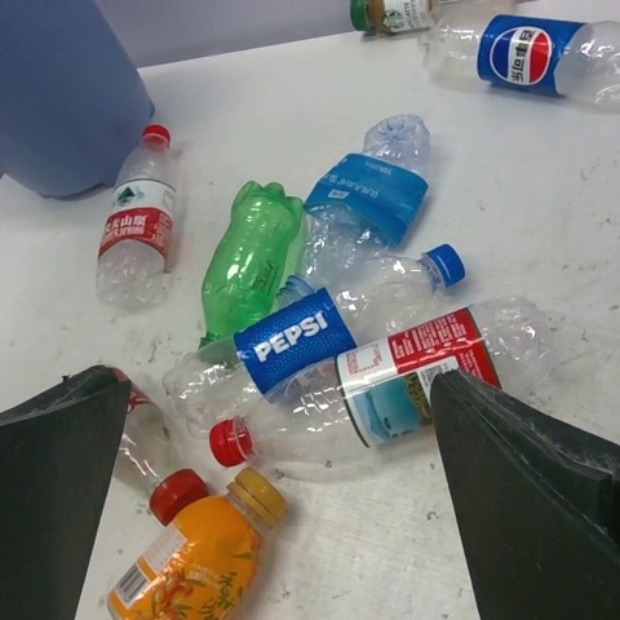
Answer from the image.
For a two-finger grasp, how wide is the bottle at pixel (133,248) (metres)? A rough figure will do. around 0.06 metres
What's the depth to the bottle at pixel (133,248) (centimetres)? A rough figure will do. around 53 centimetres
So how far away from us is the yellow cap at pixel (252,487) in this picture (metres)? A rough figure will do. around 0.36 metres
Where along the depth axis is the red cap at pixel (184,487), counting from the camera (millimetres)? around 387 millimetres
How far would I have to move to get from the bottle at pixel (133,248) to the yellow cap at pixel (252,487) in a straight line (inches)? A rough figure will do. around 11 inches
